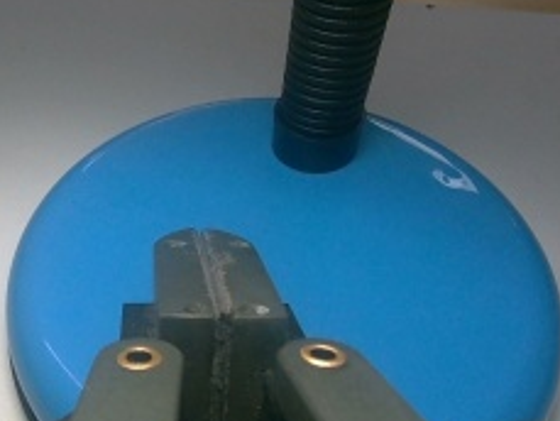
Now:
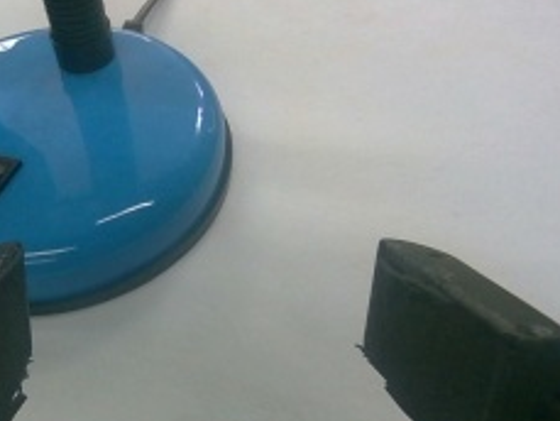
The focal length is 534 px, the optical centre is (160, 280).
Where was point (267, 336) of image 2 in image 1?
out of view
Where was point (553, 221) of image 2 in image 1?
out of view
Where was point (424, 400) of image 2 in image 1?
on the gripper
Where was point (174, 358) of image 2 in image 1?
out of view
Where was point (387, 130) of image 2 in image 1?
out of view
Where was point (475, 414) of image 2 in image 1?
on the gripper
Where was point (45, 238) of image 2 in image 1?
out of view
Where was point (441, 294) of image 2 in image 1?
on the gripper
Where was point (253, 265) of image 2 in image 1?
out of view
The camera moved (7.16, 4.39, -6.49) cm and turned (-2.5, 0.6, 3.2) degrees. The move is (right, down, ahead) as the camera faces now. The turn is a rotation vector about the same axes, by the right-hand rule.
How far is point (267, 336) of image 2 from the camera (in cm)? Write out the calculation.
Match in image 1: out of view, so can't triangulate
Depth ≈ 16.6 cm
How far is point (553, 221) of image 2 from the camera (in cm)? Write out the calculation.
Match in image 1: out of view, so can't triangulate
Depth ≈ 18.3 cm
